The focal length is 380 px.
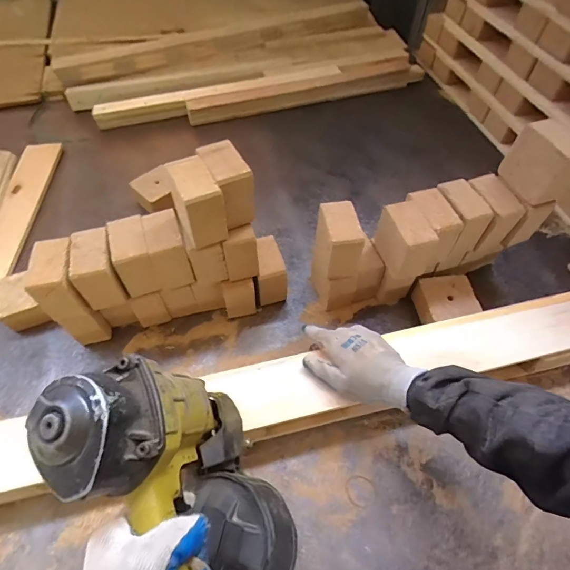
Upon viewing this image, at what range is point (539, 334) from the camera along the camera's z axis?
1.940 feet

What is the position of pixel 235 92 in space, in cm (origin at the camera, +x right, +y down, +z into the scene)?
(-13.7, -53.6, 105.6)

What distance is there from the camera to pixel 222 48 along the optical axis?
118.3 centimetres

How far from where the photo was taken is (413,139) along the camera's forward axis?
0.944 meters

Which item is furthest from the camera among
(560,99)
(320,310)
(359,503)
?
(560,99)

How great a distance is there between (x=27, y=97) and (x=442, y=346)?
1.247 metres

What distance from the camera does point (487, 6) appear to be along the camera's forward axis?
98.7cm

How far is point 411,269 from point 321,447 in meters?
0.303

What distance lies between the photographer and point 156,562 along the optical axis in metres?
0.262

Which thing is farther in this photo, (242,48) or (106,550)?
(242,48)

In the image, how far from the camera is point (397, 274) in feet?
1.953

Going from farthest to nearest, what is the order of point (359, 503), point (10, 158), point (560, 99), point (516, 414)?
point (10, 158)
point (560, 99)
point (359, 503)
point (516, 414)

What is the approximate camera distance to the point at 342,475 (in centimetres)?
54.2

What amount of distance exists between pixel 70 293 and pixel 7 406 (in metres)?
0.233

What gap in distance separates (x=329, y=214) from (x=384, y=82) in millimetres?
798

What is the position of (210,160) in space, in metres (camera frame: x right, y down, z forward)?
(-0.101, -0.170, 0.517)

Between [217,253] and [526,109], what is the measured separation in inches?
32.70

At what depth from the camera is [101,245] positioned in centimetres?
54.7

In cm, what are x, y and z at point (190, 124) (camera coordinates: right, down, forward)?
(-25.6, -43.7, 103.3)

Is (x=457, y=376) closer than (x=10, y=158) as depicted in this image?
Yes

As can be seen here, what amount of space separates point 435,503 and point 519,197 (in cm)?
47.0

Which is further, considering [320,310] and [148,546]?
[320,310]

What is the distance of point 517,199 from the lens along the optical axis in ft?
1.936
